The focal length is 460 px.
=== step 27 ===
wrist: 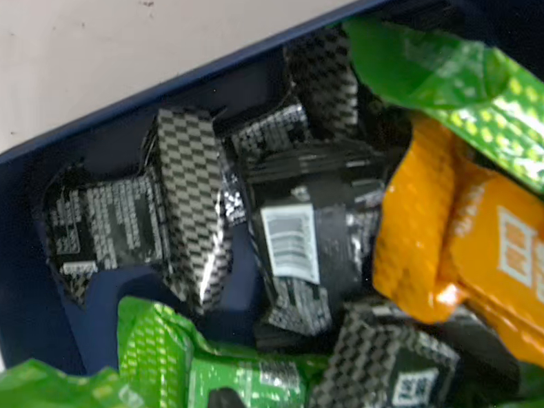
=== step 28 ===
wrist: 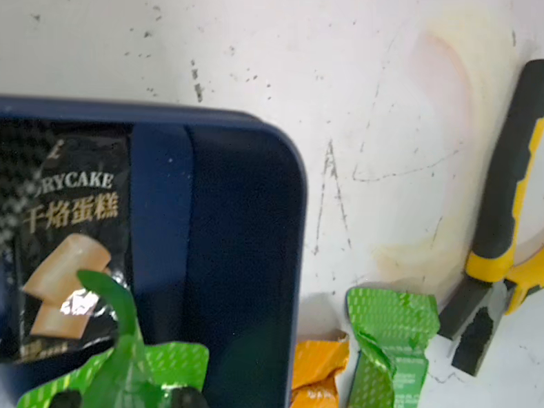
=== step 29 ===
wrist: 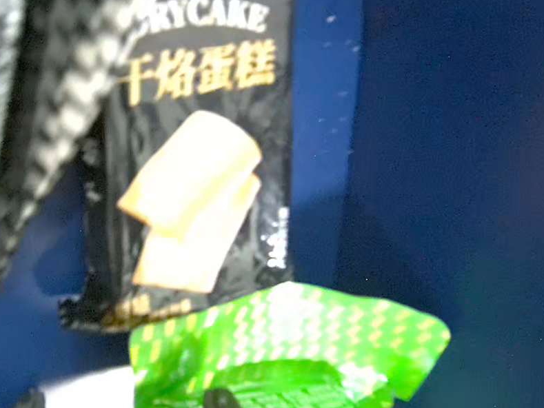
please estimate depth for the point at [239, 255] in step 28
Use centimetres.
16.3
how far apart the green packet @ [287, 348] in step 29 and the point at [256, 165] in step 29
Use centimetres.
3.8
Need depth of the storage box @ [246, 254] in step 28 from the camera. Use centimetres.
16.0
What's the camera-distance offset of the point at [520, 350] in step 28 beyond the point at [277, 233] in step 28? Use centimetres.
25.9
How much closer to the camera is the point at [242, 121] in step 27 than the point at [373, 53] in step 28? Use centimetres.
7.8
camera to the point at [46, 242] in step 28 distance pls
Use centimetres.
12.8
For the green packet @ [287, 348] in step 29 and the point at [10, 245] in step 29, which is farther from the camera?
green packet @ [287, 348] in step 29
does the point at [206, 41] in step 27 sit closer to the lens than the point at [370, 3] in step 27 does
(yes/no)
No.
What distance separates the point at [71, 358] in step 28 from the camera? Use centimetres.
15.7
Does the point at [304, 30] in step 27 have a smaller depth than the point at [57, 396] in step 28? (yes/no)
No.
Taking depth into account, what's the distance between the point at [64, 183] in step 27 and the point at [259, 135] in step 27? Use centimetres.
7.1
